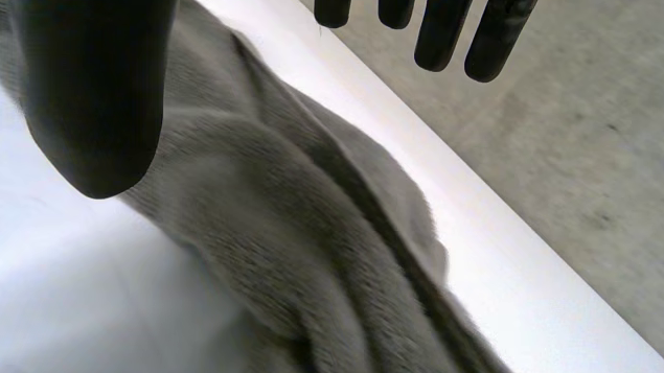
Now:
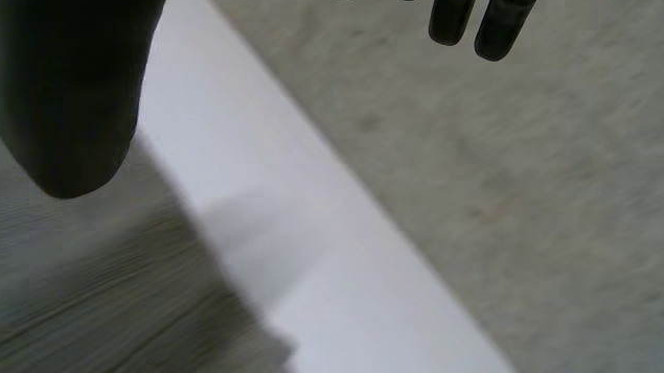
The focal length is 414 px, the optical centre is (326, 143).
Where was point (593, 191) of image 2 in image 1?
out of view
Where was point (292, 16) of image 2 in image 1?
[491, 104]
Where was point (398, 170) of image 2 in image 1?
[651, 279]
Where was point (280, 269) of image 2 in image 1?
out of view
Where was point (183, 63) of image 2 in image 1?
[411, 176]
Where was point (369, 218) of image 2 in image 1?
[628, 344]
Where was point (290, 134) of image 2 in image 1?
[517, 241]
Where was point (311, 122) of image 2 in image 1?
[522, 219]
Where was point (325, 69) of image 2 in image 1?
[537, 160]
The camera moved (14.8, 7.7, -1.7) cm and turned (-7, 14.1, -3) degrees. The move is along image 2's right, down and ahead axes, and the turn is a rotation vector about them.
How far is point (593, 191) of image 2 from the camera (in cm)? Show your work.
Same point in image 1: out of view, so can't triangulate
Depth ≈ 52.3 cm
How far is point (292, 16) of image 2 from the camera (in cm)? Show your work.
Same point in image 1: (491, 104)
Lens distortion: small
Corrected for the turn = (491, 104) rotated by (7, -14.1, 3) degrees = (386, 62)
Disparity in x = 386 - 292 = 94 px
Pixels from centre = 386 - 326 = 60 px
Depth = (focal length * move right - pixels from centre * move ahead) / disparity = (414 * 14.8 - 60 * (-1.7)) / 94 = (6127.2 - (-102)) / 94 = 6229.2 / 94 = 66.3 cm
